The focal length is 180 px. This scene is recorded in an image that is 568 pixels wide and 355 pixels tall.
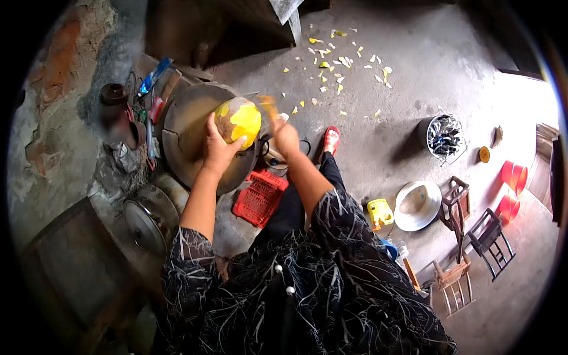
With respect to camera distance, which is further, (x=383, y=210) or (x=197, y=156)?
(x=383, y=210)

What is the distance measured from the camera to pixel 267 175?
3.995ft

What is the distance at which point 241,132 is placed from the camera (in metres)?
0.387

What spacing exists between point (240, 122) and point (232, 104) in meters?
0.051

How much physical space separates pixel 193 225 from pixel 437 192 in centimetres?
145.7

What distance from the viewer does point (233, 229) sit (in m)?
1.170

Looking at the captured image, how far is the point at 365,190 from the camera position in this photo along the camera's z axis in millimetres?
1197

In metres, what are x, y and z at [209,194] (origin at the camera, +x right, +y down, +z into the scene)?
(-0.152, 0.028, 0.341)

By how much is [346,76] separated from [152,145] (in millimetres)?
1080

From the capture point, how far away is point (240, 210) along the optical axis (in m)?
1.300

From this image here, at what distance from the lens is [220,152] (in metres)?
0.364

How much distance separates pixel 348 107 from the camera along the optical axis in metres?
1.004

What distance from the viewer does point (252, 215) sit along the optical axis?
4.547 feet

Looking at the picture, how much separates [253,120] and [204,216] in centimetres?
23.6

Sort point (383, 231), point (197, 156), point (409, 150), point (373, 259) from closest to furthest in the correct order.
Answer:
1. point (373, 259)
2. point (197, 156)
3. point (409, 150)
4. point (383, 231)

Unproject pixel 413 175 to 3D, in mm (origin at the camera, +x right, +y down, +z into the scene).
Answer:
(924, -41, 1090)

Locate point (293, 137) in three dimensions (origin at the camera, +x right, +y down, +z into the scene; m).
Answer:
(0.017, -0.103, 0.427)

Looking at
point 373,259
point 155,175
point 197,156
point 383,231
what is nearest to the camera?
point 373,259

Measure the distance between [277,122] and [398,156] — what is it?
1005 millimetres

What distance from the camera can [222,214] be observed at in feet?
4.023

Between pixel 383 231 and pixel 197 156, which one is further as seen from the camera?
pixel 383 231

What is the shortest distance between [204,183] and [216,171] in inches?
1.41
